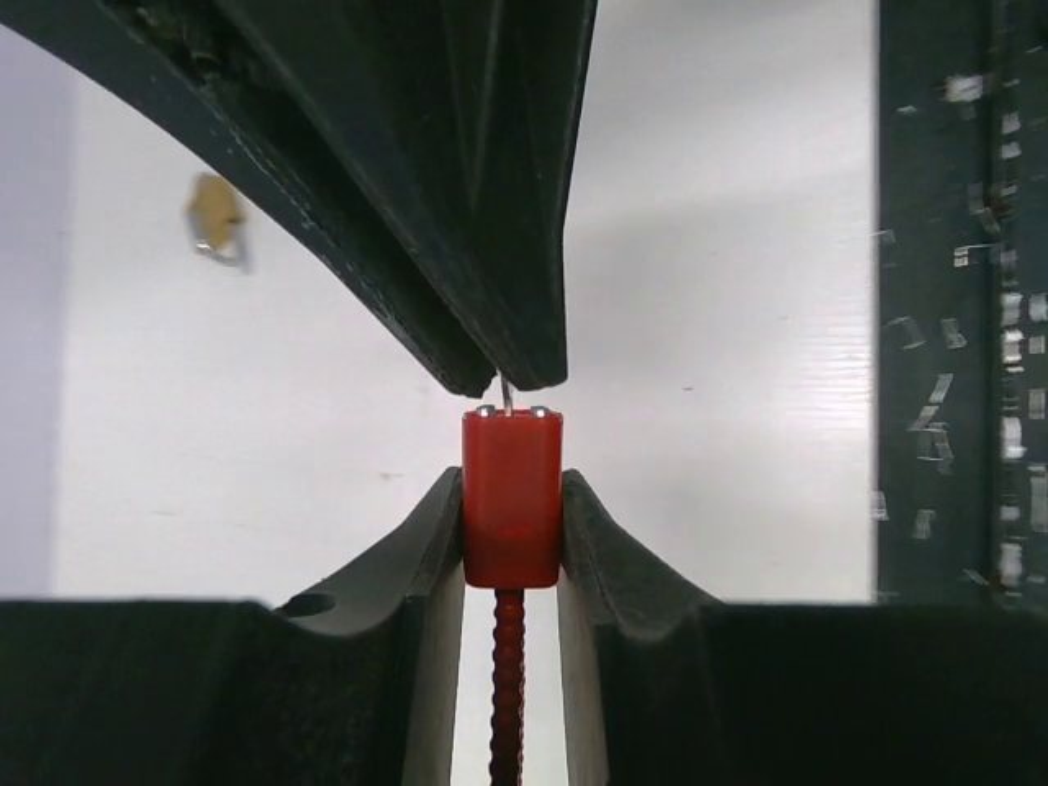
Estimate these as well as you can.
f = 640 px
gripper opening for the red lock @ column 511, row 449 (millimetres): 17
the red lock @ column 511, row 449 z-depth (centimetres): 11
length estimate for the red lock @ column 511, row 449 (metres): 0.03
